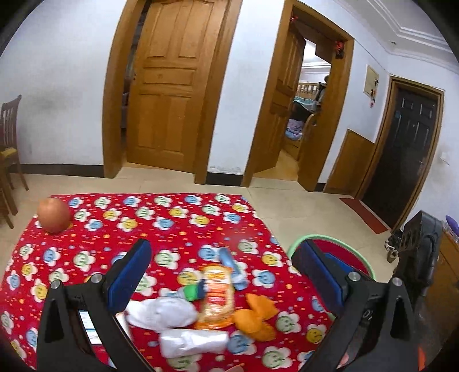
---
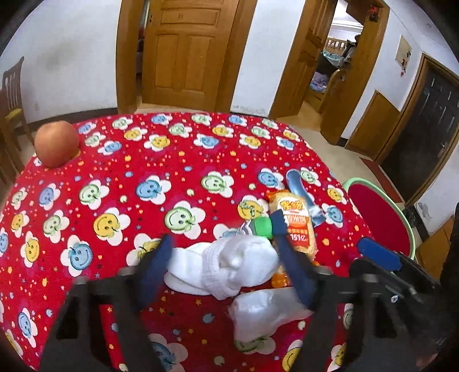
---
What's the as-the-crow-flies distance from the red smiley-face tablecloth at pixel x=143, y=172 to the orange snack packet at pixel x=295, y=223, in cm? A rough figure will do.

Estimated: 17 cm.

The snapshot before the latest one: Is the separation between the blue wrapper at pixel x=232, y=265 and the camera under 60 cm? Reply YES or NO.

YES

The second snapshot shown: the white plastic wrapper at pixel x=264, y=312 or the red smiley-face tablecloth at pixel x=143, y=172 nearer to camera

It's the white plastic wrapper.

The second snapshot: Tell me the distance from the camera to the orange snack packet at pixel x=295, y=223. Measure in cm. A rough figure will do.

The camera is 16 cm from the orange snack packet at pixel x=295, y=223.

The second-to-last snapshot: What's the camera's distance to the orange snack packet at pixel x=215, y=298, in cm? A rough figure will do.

I'd say 19 cm.

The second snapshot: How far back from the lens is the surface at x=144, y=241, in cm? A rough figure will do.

I'd say 14 cm.

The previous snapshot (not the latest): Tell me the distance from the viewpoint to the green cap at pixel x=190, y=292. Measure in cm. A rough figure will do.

I'd estimate 19 cm.

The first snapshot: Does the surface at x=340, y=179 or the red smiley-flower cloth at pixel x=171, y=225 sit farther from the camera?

the surface at x=340, y=179

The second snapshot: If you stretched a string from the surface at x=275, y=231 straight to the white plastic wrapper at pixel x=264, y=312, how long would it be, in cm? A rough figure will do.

Just about 7 cm.

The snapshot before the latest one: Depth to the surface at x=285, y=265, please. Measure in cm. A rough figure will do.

About 29 cm.

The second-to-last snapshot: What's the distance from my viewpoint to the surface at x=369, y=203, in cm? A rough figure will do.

The surface at x=369, y=203 sits about 201 cm away.

